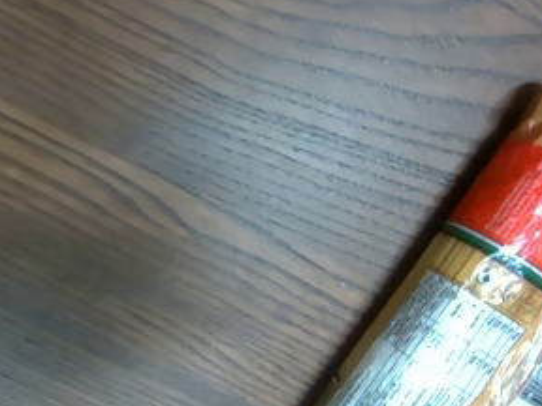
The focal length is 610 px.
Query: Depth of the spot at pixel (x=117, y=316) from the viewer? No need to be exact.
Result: 25 centimetres from the camera.
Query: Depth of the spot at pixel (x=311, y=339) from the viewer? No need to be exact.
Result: 27 centimetres from the camera.
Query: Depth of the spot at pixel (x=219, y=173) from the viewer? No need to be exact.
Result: 25 centimetres from the camera.
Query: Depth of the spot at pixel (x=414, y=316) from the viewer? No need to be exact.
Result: 25 centimetres from the camera.
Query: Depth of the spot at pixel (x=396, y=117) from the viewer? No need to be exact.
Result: 27 centimetres from the camera.
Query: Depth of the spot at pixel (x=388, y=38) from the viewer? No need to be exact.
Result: 26 centimetres from the camera.
